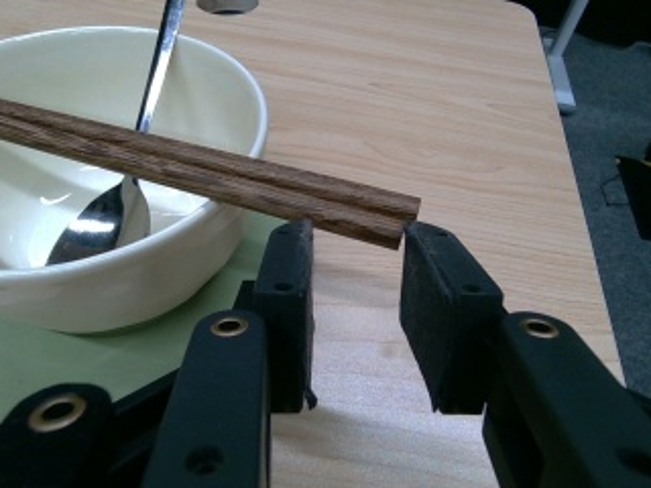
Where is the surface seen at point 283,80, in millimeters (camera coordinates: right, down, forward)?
(-27, -105, 283)

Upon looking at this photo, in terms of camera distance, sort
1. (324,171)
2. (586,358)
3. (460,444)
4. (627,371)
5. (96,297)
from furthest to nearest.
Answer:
(627,371) → (324,171) → (460,444) → (96,297) → (586,358)

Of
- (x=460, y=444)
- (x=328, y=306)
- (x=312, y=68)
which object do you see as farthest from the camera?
(x=312, y=68)

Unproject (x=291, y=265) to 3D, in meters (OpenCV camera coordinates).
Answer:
(-0.006, 0.004, 0.082)

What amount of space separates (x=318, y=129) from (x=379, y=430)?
167 mm

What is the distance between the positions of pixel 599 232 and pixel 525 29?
0.936m

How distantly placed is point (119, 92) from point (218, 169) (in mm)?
107

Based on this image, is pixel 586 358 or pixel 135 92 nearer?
pixel 586 358

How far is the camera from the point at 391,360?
0.546 feet

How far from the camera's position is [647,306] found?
978mm

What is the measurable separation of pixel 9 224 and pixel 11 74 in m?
0.057

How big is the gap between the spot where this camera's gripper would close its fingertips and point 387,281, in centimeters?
7.9

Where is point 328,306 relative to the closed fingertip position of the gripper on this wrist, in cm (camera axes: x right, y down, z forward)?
(-0.7, 1.9, 6.7)

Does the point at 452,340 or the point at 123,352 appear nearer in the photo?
the point at 452,340

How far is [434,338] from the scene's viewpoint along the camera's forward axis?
82 millimetres

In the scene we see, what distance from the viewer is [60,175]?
7.36 inches

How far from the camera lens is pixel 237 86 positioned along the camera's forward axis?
0.161 m

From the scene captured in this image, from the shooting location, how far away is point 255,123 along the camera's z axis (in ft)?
0.487

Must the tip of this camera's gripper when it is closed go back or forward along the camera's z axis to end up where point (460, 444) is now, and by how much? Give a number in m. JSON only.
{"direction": "forward", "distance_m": 0.036}

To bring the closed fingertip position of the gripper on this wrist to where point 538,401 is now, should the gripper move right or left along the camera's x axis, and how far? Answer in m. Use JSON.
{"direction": "right", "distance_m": 0.019}

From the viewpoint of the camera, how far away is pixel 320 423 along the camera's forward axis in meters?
0.150

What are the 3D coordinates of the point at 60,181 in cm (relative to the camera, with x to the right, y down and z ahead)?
(-11.4, -2.7, 18.7)

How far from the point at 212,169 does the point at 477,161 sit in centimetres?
17.8

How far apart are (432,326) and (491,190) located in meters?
0.166

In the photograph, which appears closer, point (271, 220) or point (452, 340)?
point (452, 340)

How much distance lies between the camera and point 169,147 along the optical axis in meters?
0.114

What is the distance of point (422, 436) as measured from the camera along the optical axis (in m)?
0.150
